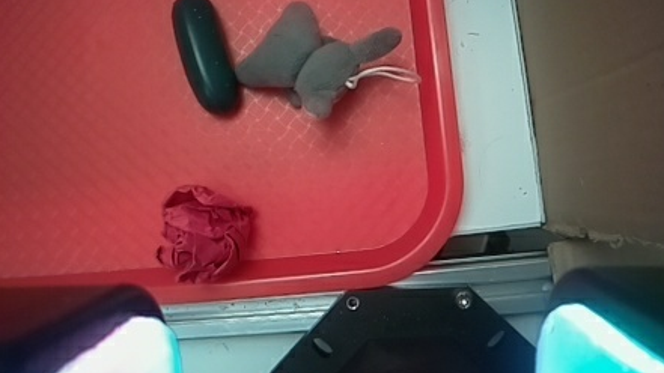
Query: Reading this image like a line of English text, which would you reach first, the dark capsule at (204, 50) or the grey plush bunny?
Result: the dark capsule
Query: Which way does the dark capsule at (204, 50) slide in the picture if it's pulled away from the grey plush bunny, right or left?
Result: left
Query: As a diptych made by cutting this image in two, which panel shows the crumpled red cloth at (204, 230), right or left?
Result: left
